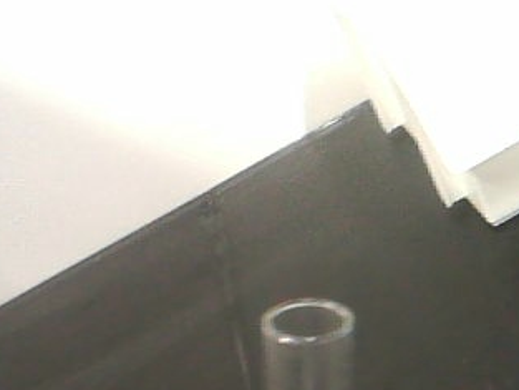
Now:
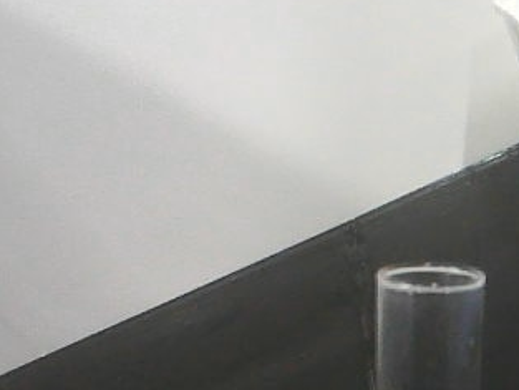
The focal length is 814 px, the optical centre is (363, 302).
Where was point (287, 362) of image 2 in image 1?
[160, 334]
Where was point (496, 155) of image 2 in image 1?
[333, 120]
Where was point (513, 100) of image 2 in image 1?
[341, 71]
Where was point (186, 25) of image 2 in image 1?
[19, 20]
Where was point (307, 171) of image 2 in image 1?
[157, 151]
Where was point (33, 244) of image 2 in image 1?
out of view
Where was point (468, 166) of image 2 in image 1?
[309, 133]
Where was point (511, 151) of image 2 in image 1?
[345, 117]
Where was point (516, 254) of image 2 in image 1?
[355, 216]
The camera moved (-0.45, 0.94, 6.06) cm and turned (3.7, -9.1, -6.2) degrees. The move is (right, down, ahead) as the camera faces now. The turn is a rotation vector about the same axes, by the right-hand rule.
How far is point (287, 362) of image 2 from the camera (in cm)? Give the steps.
Match in image 1: (160, 334)
Lens distortion: small
With the camera's turn undone = (160, 334) rotated by (-3.7, 9.1, 6.2) degrees = (287, 371)
Disparity in y = 371 - 362 = 9 px, too small to triangulate
Estimated depth ~ 48.9 cm
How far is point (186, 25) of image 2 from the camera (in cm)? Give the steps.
Match in image 1: (19, 20)
Lens distortion: small
With the camera's turn undone = (19, 20) rotated by (-3.7, 9.1, 6.2) degrees = (195, 64)
Disparity in y = 64 - 25 = 39 px
Pixels from centre = 64 - 302 = -238 px
Depth = (focal length * move down - pixels from centre * move ahead) / disparity = (814 * 0.94 - (-238) * 6.06) / 39 = (765.16 - (-1442.28)) / 39 = 2207.44 / 39 = 56.6 cm
